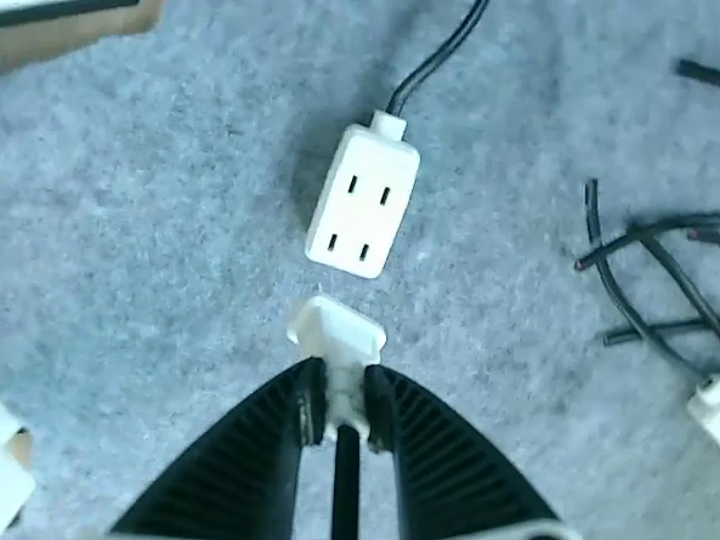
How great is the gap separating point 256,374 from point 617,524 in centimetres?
20.2

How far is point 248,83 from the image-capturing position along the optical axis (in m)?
0.19

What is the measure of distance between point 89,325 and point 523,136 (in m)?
0.18

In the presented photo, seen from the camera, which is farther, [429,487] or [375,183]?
[375,183]

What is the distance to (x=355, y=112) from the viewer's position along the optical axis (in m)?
0.20

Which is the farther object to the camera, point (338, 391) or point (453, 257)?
point (453, 257)

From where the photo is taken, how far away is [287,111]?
0.20 meters

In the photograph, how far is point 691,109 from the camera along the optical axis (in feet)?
0.65

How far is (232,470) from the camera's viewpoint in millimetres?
90

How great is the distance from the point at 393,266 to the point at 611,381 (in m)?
0.12

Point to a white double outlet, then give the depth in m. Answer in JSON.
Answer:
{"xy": [361, 204], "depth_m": 0.191}

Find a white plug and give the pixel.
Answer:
(334, 327)

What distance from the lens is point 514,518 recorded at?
8.0 centimetres

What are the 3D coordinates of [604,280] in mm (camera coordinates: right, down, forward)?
(97, 4, 214)

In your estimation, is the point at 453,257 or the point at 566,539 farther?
the point at 453,257

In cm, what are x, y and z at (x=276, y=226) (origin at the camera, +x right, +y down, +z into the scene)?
(-3.2, -1.7, 21.0)

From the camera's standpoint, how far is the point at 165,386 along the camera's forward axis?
235 millimetres

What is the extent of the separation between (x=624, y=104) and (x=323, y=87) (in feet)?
0.36

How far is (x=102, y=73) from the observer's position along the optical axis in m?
0.19
